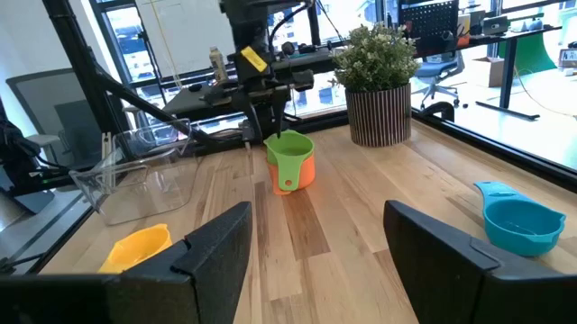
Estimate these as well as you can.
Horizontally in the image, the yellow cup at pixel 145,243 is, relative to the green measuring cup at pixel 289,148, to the left.
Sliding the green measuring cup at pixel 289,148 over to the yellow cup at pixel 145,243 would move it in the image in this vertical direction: down.
